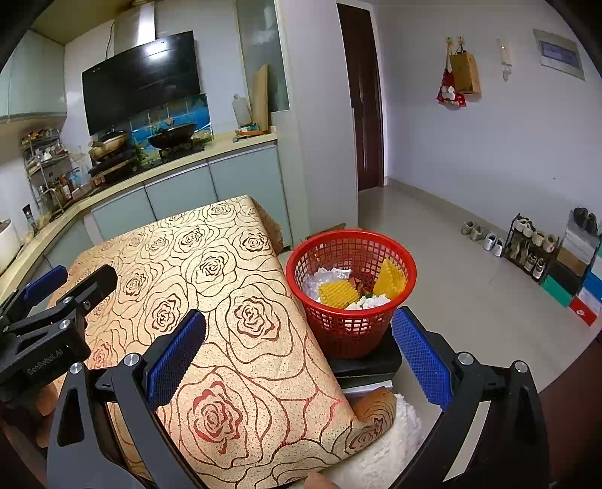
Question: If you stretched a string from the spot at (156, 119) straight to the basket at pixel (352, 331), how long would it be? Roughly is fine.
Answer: Approximately 174 centimeters.

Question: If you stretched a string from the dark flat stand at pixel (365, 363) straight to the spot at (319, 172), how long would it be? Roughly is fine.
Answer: Approximately 89 centimeters.

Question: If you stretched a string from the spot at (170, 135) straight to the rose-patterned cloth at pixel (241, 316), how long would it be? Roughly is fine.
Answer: Approximately 119 centimeters.

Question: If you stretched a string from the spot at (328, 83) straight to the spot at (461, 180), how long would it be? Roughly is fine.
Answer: Approximately 141 centimeters.

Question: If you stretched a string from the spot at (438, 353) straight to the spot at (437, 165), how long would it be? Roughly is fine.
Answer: Approximately 217 centimeters.

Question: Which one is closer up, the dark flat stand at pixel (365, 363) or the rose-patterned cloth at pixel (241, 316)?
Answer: Should be the rose-patterned cloth.

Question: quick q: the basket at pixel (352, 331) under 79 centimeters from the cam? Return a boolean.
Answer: true

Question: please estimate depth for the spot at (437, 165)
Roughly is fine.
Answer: 172 centimeters, roughly.

